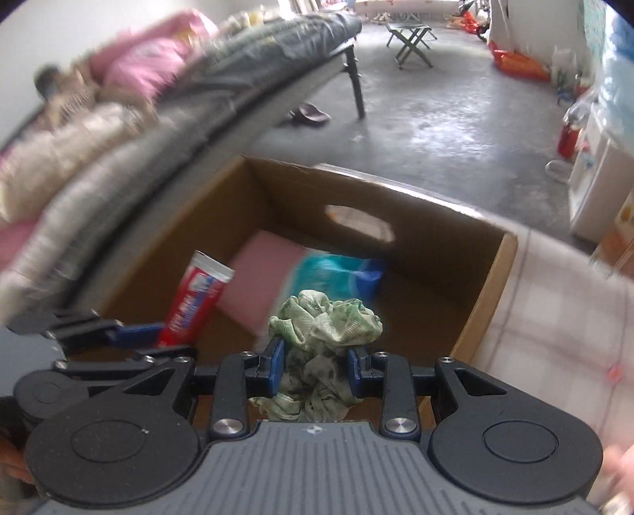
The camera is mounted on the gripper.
Prompt: Need the farther of the spot at [196, 82] and the spot at [512, 55] from the camera.
A. the spot at [512, 55] B. the spot at [196, 82]
Response: A.

Prompt: Would you say the spot at [291, 404] or the spot at [290, 152] is farther from the camera?
A. the spot at [290, 152] B. the spot at [291, 404]
Response: A.

Prompt: Need depth of the spot at [293, 123] from the camera.
A. 2.119 m B. 1.346 m
Response: B.

Prompt: What distance separates the spot at [554, 393] from the camera?
A. 0.350 m B. 0.179 m C. 0.684 m D. 1.336 m
Response: B.

